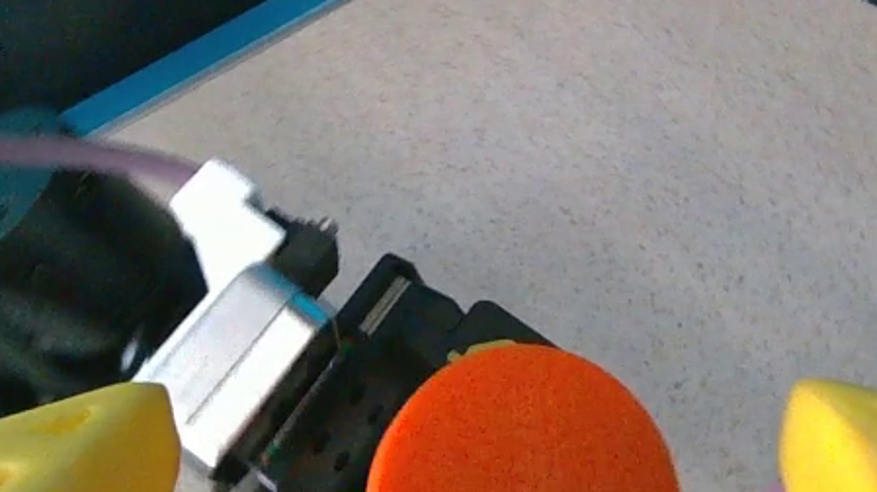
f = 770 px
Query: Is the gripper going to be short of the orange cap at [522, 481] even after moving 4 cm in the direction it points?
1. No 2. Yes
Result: 1
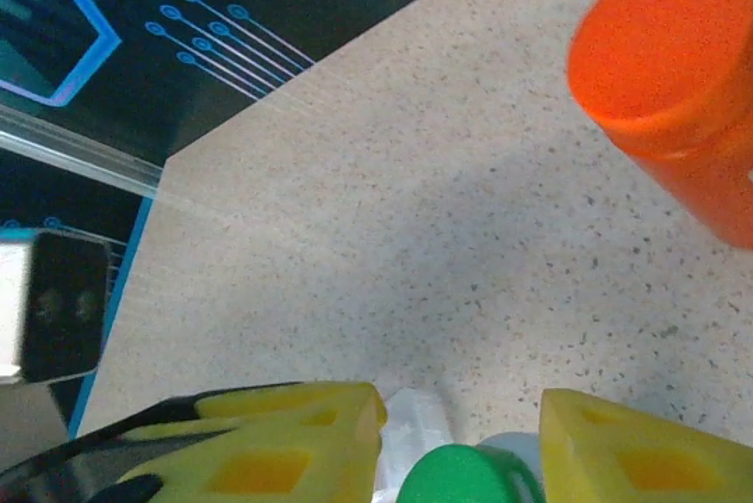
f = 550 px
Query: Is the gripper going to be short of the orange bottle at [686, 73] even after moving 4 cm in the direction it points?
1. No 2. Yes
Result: 2
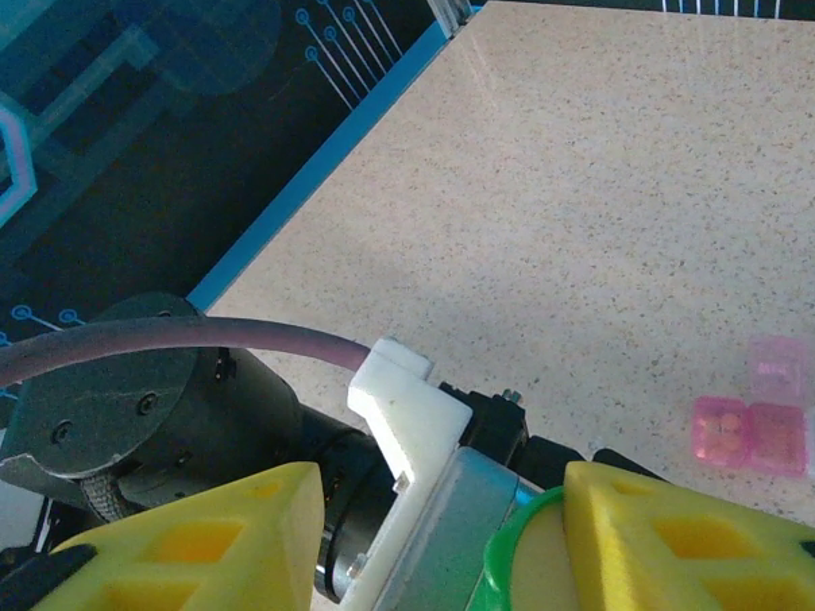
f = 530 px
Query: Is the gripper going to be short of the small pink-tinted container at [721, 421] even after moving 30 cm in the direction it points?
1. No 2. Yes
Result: 1
